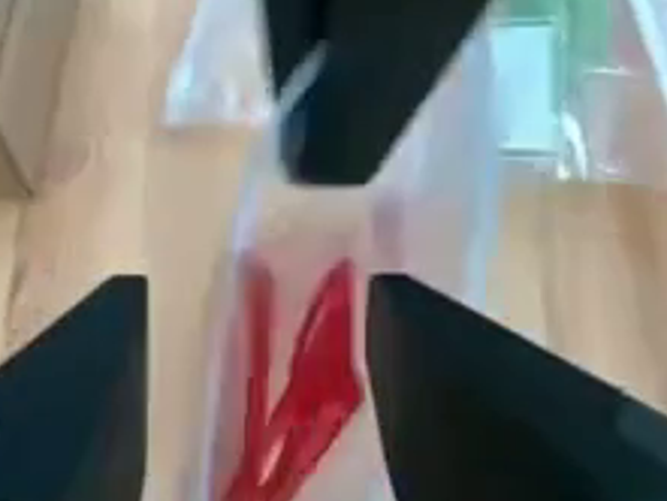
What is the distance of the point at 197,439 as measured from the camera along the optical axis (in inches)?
12.03

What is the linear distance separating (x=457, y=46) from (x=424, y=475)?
0.084 metres

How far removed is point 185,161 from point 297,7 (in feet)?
0.672

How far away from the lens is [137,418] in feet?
0.298

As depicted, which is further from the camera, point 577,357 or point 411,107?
point 577,357

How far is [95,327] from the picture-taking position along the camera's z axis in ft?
0.286

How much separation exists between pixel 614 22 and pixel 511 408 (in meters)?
0.305

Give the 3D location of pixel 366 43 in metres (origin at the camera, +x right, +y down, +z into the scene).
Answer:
(0.005, -0.031, 0.144)

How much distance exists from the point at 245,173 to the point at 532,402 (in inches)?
10.77

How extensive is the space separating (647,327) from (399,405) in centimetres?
24.1

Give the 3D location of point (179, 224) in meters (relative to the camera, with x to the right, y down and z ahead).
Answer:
(-0.054, -0.009, 0.337)

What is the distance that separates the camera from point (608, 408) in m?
0.078

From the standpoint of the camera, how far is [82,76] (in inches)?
14.30

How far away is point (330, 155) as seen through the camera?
0.499ft

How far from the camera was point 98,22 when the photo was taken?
374 millimetres

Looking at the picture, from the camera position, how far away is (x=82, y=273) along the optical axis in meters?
0.329

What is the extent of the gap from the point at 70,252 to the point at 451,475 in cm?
26.5

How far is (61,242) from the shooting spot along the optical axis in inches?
13.14

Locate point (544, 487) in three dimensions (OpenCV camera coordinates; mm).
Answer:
(14, 16, 72)
